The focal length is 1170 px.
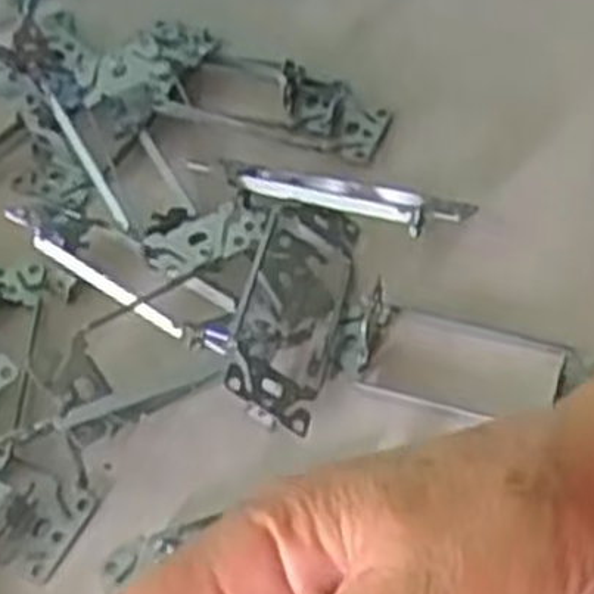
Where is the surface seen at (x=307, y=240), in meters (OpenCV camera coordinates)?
(0.004, -0.020, 0.431)

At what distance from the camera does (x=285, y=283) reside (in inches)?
16.73

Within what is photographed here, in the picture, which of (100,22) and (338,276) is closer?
(338,276)

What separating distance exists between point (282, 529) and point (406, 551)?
3.1cm

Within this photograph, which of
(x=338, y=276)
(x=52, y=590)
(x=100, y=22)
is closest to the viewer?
(x=52, y=590)

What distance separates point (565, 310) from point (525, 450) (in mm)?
163

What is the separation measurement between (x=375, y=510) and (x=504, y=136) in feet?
0.81

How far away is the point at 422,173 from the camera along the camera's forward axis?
0.45 metres

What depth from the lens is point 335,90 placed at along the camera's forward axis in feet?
1.59

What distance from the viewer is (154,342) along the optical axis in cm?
41.0

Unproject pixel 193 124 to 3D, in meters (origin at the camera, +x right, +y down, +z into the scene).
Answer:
(-0.040, -0.067, 0.476)

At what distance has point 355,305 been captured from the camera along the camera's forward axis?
0.43 meters

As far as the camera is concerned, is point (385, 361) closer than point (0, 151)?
Yes

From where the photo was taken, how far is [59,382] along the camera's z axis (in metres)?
0.38

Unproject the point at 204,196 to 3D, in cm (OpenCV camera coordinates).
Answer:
(-3.4, -3.7, 44.7)

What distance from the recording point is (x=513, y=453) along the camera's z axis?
261 millimetres

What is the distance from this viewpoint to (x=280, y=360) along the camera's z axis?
41.5 cm

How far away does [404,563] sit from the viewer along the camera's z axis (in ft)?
0.80

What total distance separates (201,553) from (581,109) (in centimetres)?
30.3

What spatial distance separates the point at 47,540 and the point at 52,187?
0.15 m

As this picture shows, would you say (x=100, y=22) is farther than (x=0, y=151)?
Yes

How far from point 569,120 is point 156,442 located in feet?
0.73

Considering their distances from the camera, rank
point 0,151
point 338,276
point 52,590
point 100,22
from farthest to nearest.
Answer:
point 100,22 → point 0,151 → point 338,276 → point 52,590
